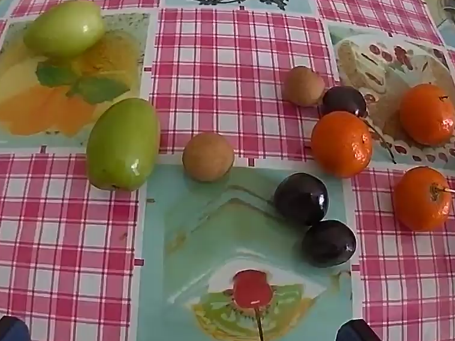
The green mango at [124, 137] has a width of 3.6 centimeters.
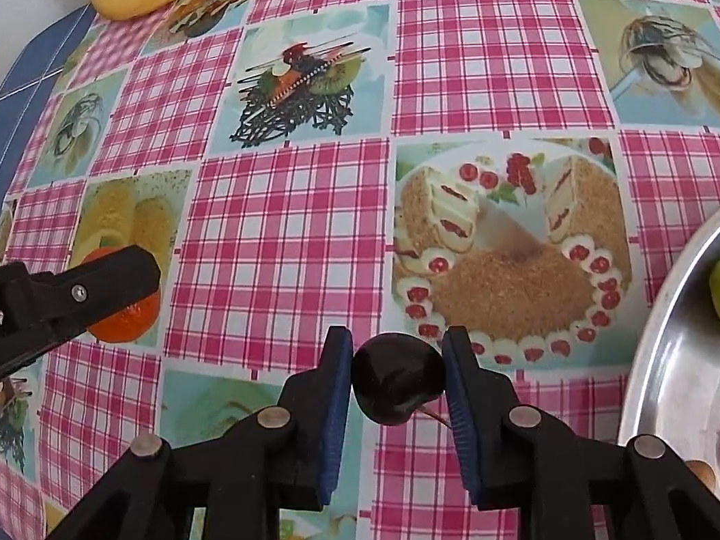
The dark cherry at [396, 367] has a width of 2.7 centimeters.
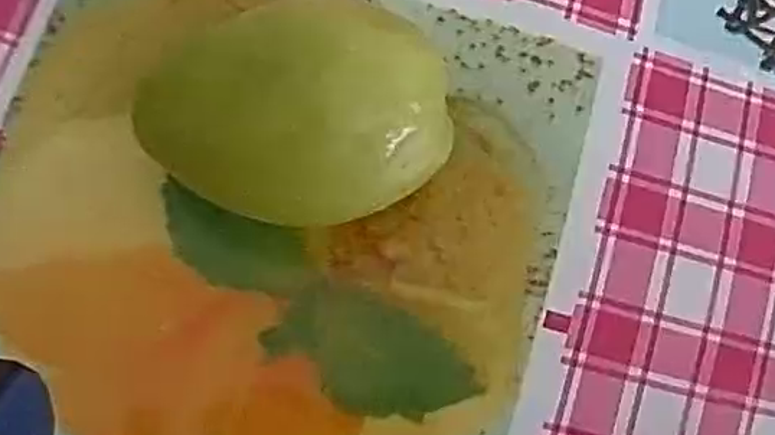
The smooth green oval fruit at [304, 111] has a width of 3.7 centimeters.
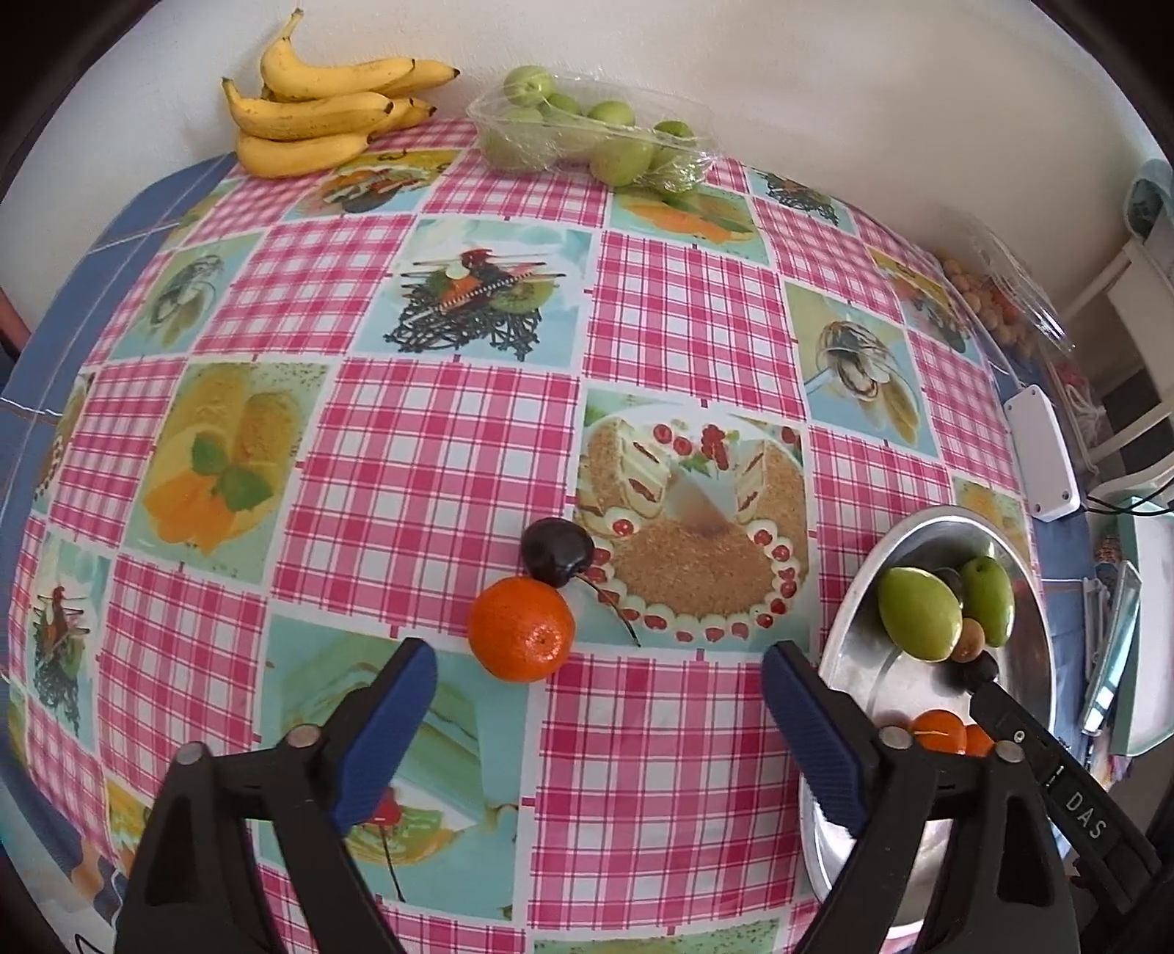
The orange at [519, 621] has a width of 3.5 centimeters.
